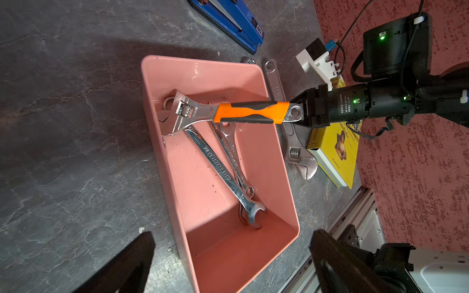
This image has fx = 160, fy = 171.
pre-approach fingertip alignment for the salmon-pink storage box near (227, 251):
Left 8 mm; down 138 mm
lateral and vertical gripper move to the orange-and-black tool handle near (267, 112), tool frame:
Right 46 mm; up 26 mm
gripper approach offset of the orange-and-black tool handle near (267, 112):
151 mm
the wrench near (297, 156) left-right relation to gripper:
Right
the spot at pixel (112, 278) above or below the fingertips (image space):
Below
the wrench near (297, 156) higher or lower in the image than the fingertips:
Higher
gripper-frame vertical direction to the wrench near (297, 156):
Down
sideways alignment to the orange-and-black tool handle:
Right 46 mm
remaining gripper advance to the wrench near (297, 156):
251 mm
